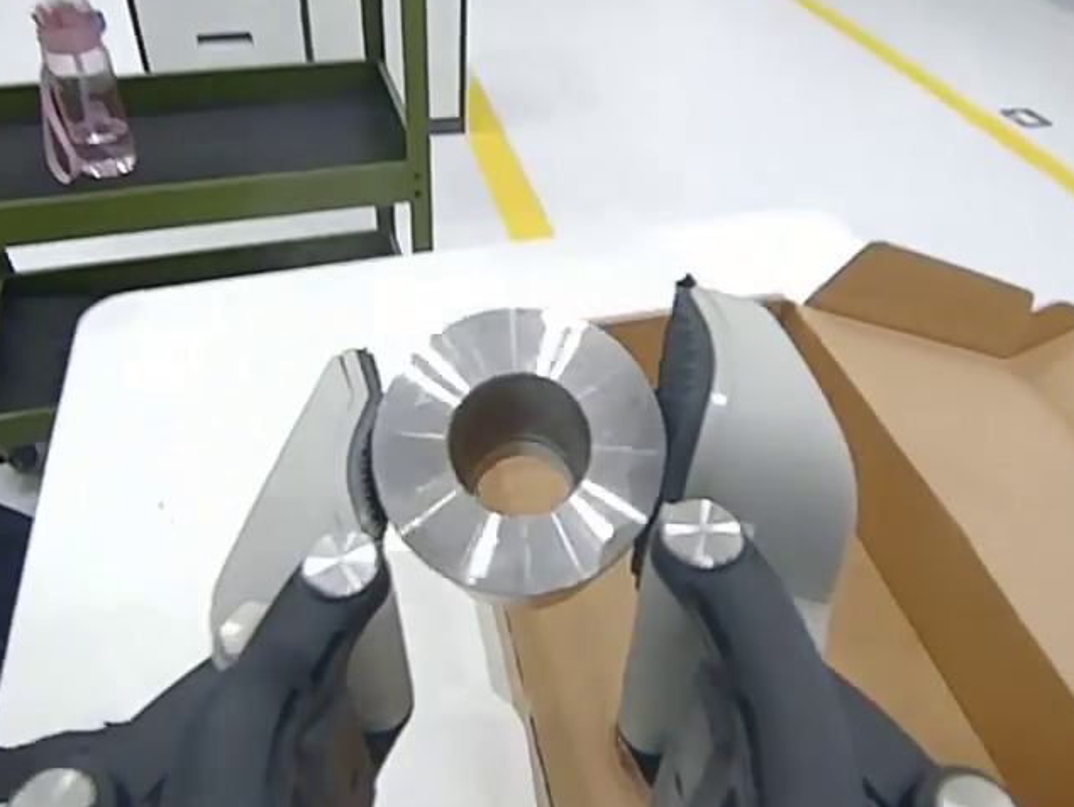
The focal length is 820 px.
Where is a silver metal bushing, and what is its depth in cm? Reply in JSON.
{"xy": [453, 404], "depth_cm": 11.2}
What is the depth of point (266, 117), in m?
1.157
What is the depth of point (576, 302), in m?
0.586
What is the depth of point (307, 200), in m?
0.998
